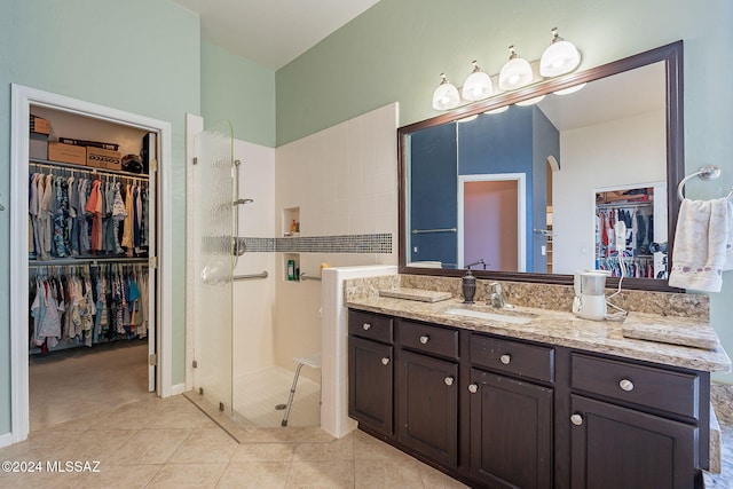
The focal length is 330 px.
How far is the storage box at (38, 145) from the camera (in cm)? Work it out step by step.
Opposite edges: (38, 134), (38, 160)
Physical size ≈ 26.4 cm
Size in pixels = 160 - 134 = 26 px
Distance from the camera = focal length · physical size / size in pixels = 330 · 26.4 / 26 = 335.1 cm
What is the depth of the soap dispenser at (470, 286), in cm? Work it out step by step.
Opposite edges: (468, 267), (468, 304)
Physical size ≈ 20.7 cm
Size in pixels = 304 - 267 = 37 px
Distance from the camera = focal length · physical size / size in pixels = 330 · 20.7 / 37 = 184.6 cm
